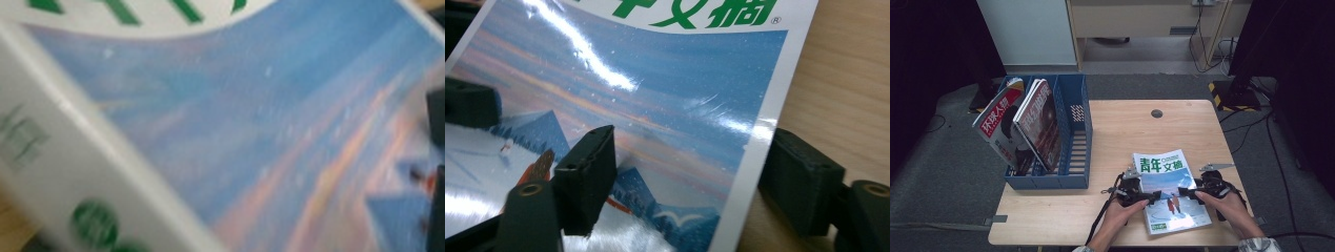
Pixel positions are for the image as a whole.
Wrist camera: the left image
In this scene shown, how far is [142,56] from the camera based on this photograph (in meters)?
0.104

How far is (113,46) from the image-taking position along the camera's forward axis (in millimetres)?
101

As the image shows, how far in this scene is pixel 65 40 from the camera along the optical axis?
0.313ft

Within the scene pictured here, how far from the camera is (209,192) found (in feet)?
0.293

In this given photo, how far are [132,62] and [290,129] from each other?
4.8 cm

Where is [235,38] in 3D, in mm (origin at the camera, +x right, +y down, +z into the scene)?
(4, -27, 137)

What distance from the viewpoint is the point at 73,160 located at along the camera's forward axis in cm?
6.7

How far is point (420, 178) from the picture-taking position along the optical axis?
137 millimetres

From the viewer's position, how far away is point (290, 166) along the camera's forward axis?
109 millimetres

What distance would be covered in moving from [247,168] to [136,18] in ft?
0.158

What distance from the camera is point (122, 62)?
100 millimetres

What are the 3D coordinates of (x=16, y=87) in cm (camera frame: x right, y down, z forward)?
(-3.2, -0.6, 6.9)
